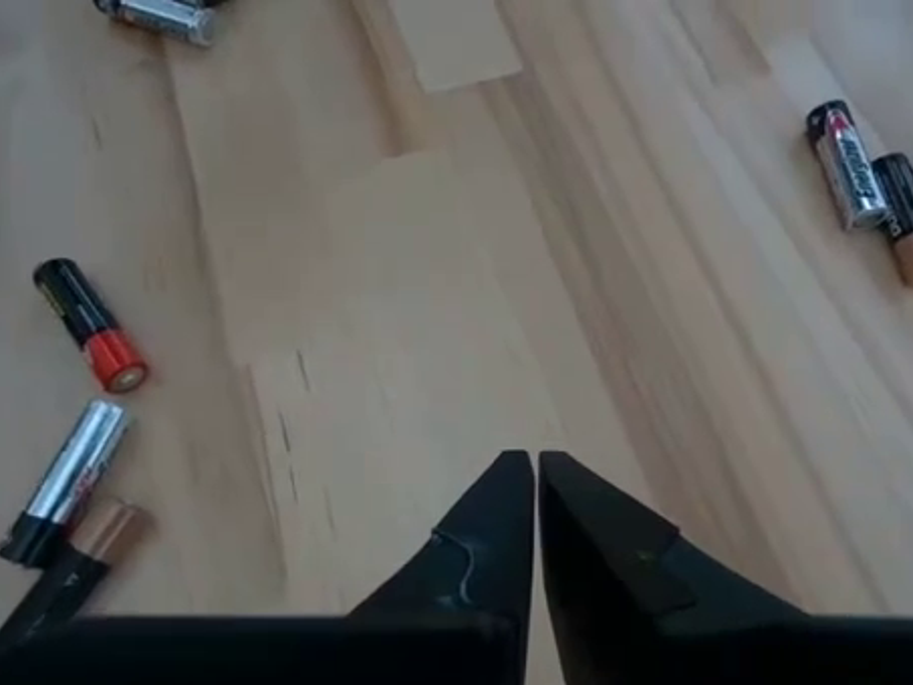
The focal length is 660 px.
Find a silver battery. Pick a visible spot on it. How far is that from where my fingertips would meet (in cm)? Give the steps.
Where the fingertips would meet: pixel (530, 477), depth ~ 10.9 cm
Silver battery: pixel (83, 460), depth ~ 18.8 cm
Ahead = object depth - fingertip depth = 18.8 - 10.9 = 7.9 cm
Right of the fingertips ~ -12.1 cm
Down from the fingertips ~ 0.9 cm
Distance = sqrt(ahead**2 + right**2 + down**2) = sqrt(7.9**2 + (-12.1)**2 + 0.9**2) = 14.5 cm
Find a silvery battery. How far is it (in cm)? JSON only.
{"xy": [831, 123], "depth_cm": 23.9}
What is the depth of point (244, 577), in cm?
18.7
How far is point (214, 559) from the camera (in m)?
0.188
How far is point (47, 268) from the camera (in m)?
0.208
